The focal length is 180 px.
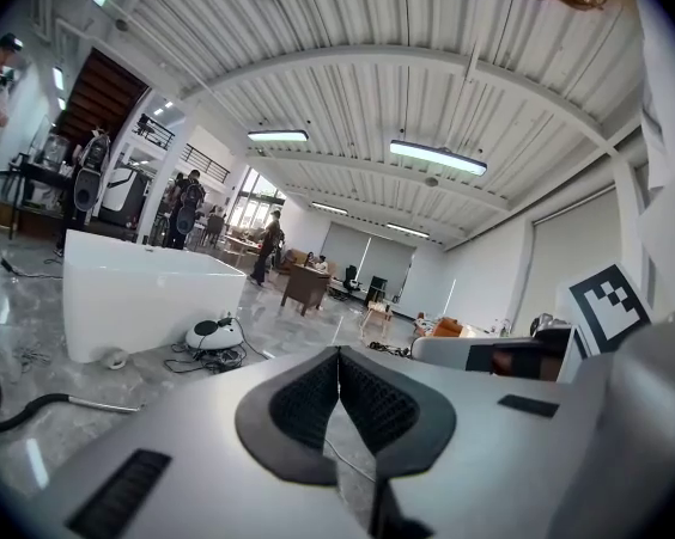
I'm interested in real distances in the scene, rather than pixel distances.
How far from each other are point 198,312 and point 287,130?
2.627 m

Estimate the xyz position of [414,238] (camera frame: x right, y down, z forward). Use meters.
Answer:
(2.276, -0.903, 5.056)

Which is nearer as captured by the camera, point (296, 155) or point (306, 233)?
point (296, 155)

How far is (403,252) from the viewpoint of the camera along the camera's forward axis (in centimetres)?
513.5

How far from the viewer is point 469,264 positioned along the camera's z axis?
12.534 ft

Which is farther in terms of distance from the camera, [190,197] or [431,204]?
[431,204]

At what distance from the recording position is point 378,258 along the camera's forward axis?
529.0cm

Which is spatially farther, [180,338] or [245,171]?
[245,171]

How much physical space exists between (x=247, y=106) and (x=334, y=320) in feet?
13.174

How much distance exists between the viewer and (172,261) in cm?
138.0

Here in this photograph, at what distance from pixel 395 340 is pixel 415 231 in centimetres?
291.2

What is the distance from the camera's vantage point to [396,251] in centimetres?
519.4

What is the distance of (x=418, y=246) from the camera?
16.667ft

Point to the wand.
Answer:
[98,404]

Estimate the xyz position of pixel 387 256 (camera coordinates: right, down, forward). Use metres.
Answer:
(1.468, -0.382, 5.240)

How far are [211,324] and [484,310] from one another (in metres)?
3.815

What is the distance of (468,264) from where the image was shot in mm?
3905

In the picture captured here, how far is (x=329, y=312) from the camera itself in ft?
12.302
